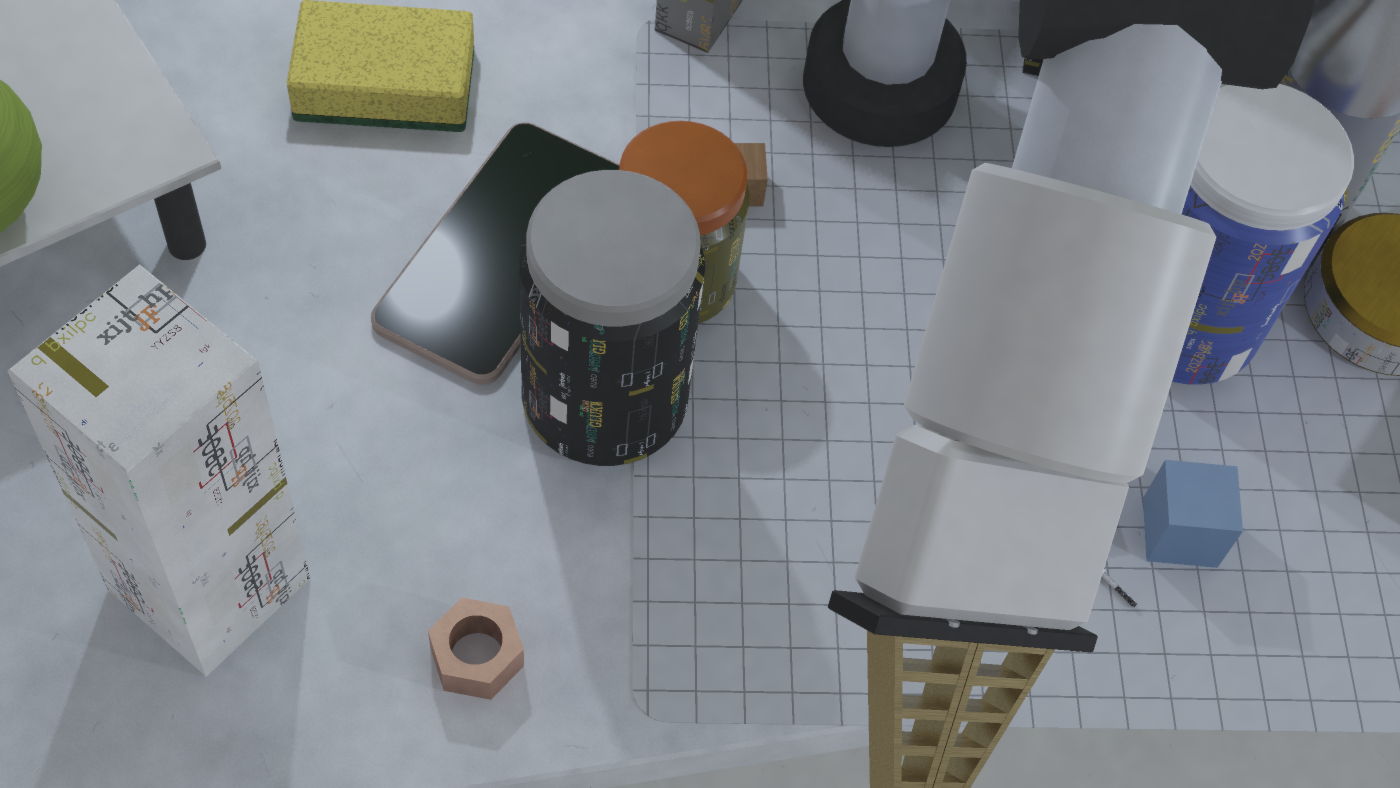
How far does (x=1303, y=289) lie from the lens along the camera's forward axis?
40.87 inches

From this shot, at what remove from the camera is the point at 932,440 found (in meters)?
0.556

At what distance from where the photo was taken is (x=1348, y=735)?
1.579 meters

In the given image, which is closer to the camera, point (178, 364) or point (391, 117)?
point (178, 364)

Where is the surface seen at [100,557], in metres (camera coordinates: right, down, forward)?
(-0.266, 0.073, 0.861)

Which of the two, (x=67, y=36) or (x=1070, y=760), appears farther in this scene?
(x=1070, y=760)

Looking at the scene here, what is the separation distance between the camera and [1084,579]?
59.5 centimetres

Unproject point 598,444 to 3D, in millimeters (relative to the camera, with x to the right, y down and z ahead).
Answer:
(-49, 24, 929)

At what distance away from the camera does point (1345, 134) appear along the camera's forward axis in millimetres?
899

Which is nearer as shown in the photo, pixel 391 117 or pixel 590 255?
pixel 590 255

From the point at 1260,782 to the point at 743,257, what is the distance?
78.0 centimetres

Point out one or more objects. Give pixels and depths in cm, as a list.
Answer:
- jar [1259, 218]: 87.8 cm
- block [1192, 513]: 91.8 cm

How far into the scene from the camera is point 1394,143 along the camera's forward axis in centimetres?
109.4

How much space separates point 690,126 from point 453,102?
0.507ft

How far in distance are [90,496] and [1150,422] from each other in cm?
44.2

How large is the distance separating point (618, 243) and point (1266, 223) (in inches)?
11.59

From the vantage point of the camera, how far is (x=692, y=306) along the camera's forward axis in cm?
86.3

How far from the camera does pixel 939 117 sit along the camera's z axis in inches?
41.64
